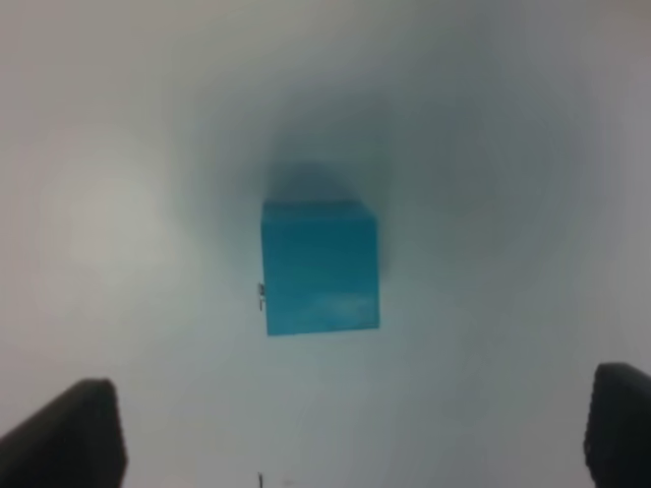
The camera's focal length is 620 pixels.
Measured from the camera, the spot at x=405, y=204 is 267 mm away.
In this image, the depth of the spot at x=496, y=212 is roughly 273 mm.
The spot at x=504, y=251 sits 276 mm from the camera.
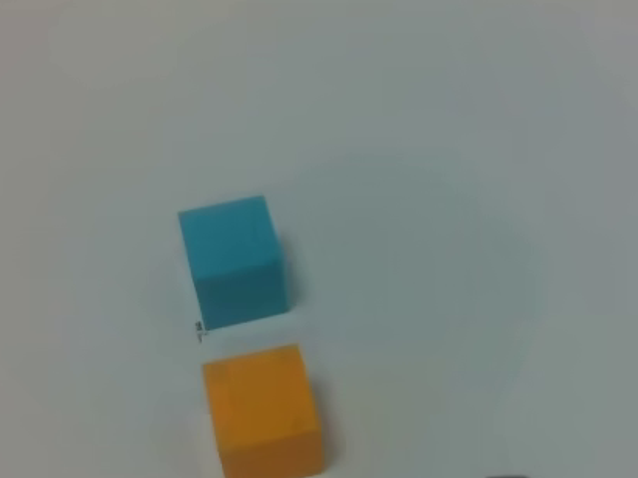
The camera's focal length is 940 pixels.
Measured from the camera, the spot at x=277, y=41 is 596 mm away.
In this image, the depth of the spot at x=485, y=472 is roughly 396 mm.
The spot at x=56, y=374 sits 434 mm from the camera.
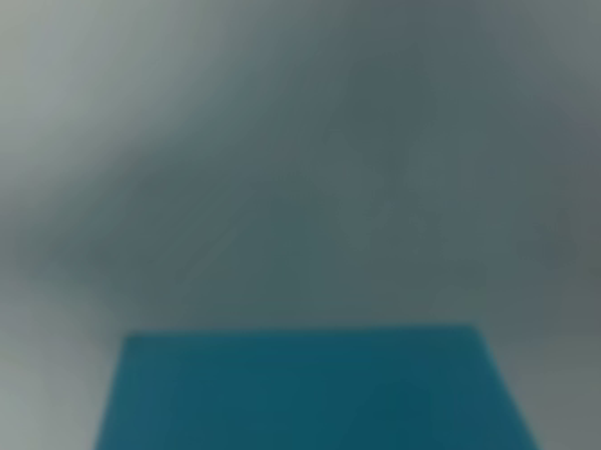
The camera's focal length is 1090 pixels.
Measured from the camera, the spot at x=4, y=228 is 191 mm away.
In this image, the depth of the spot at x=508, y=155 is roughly 193 mm.
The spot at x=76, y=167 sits 190 mm from the camera.
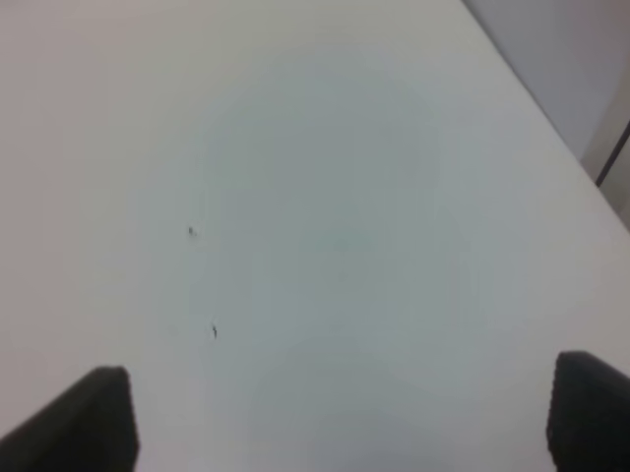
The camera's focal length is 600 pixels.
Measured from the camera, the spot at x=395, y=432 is 386 mm away.
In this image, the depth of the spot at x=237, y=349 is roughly 422 mm.
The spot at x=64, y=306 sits 446 mm from the camera.
